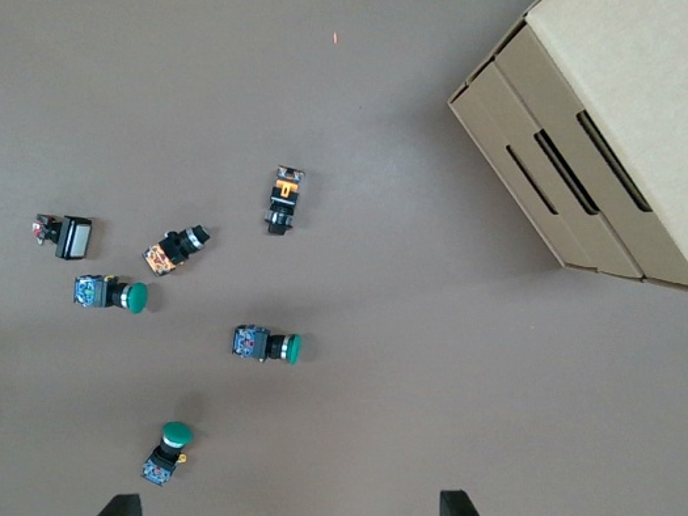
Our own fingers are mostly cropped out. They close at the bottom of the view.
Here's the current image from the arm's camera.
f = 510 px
For the fingers to point straight at the cardboard box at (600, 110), how much horizontal and vertical travel is needed? Use a full sentence.
=> Aligning the claw with the cardboard box in the gripper frame takes 20.1 cm to the right and 17.8 cm up.
How much farther forward along the gripper's pointing direction is the cardboard box than the fingertips? Use a full sentence.
=> Looking down the gripper's axis, the fingertips are behind the cardboard box by 19.9 cm.
